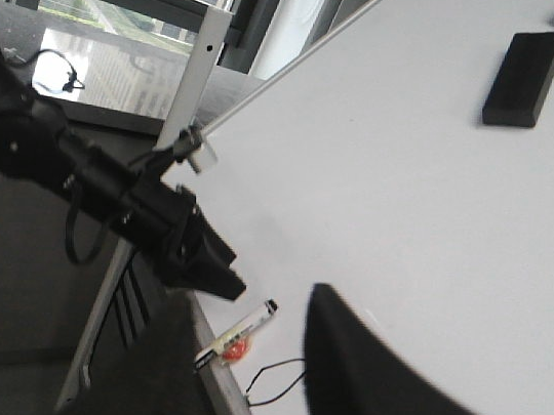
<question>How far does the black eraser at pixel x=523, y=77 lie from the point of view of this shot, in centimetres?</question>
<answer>52.1</answer>
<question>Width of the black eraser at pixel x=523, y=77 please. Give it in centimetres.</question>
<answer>5.3</answer>
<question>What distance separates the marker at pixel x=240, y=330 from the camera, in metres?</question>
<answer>0.529</answer>
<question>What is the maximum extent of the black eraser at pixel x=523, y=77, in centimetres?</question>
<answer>11.2</answer>
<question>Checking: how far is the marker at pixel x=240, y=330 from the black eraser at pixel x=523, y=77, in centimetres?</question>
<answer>39.3</answer>
